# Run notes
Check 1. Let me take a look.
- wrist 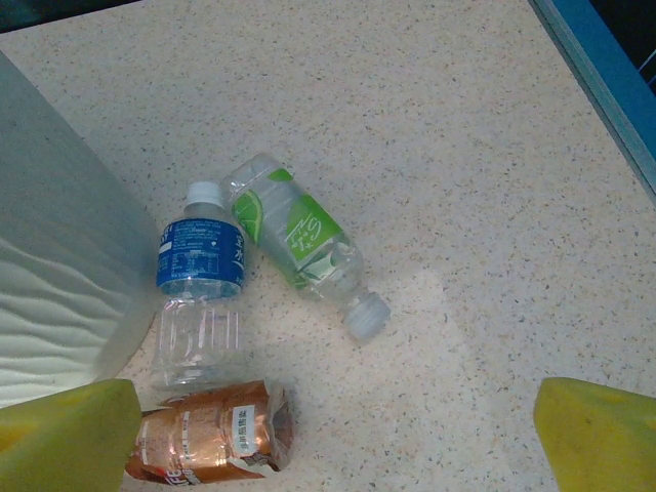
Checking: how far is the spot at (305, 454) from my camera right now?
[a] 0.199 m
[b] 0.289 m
[b]
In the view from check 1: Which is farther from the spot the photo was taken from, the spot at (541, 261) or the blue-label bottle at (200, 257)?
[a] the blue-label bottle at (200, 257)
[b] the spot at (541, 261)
[b]
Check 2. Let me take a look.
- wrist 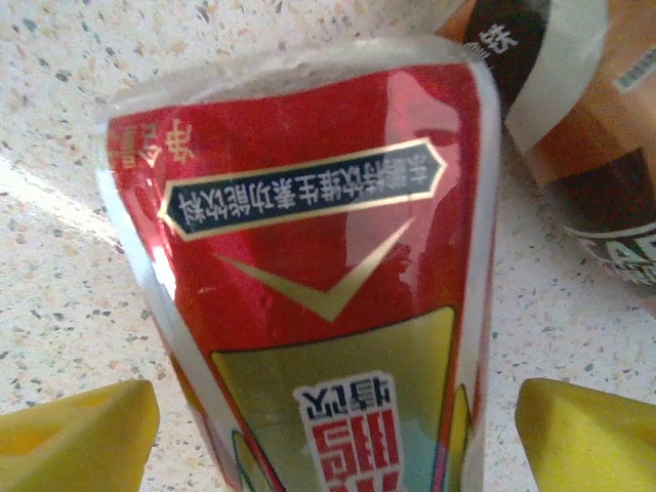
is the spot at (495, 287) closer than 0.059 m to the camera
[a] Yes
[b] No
[b]
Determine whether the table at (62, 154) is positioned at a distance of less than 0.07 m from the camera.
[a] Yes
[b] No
[b]
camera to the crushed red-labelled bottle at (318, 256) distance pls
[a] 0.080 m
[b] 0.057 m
[b]
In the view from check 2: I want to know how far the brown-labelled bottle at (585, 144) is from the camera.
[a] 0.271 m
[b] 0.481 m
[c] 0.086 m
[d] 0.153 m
[c]
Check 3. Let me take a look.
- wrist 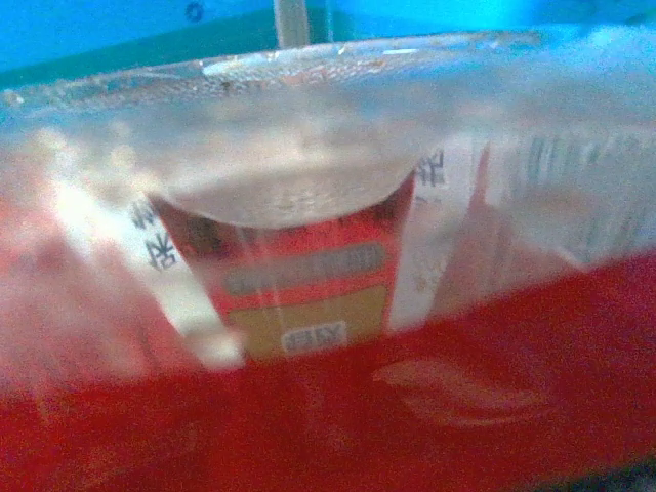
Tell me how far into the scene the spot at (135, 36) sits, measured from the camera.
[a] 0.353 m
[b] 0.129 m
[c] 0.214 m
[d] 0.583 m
[d]
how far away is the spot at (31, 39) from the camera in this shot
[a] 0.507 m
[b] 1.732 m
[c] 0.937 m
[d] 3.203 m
[a]
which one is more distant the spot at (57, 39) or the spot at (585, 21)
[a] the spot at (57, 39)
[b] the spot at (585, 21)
[a]
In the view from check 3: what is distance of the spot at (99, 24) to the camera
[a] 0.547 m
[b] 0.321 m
[a]
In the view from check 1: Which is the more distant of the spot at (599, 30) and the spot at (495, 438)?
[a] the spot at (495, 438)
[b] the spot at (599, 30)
[b]
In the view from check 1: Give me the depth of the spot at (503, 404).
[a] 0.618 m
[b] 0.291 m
[b]
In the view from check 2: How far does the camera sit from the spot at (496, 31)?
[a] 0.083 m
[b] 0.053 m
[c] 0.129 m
[a]
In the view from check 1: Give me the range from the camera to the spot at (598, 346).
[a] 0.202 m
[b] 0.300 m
[b]
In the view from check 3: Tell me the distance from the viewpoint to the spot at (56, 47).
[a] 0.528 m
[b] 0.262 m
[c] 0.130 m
[a]
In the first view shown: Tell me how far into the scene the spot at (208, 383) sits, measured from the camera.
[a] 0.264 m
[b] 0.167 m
[a]
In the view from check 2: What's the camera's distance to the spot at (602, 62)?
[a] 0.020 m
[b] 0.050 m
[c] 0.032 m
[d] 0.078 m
[d]
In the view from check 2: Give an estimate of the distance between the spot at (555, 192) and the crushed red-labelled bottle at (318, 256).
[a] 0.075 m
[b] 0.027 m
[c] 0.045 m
[a]
